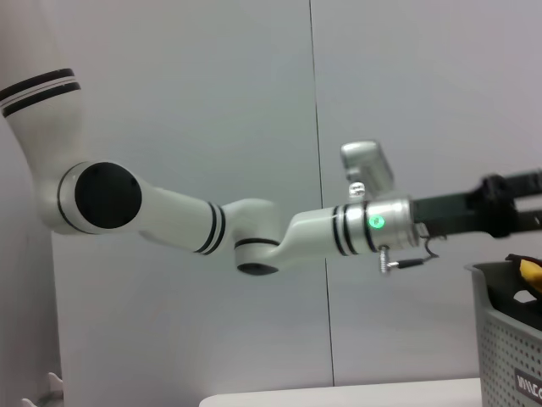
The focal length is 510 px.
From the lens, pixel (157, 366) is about 75.1 cm away.
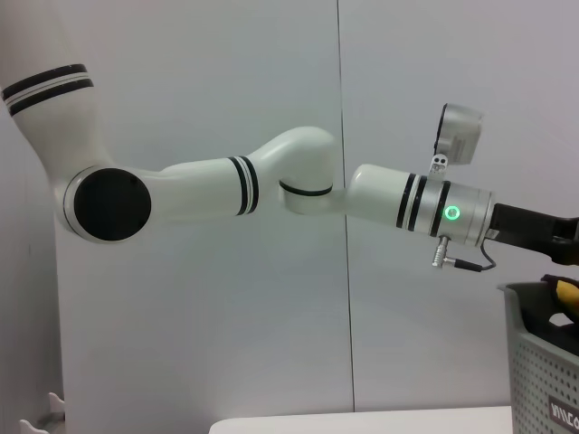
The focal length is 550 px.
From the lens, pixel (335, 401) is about 76.9 cm away.
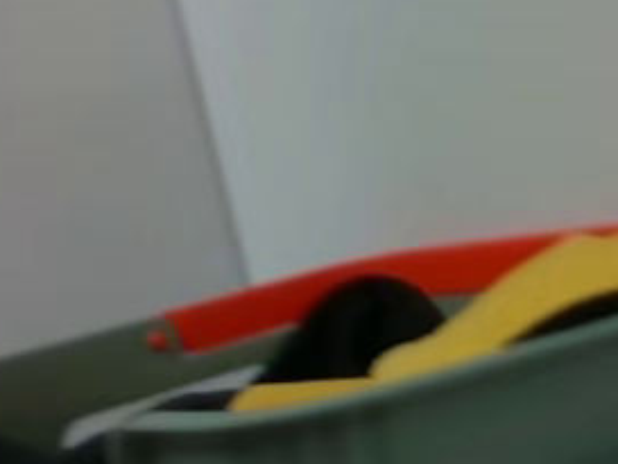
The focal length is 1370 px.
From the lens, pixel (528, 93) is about 57.3 cm away.
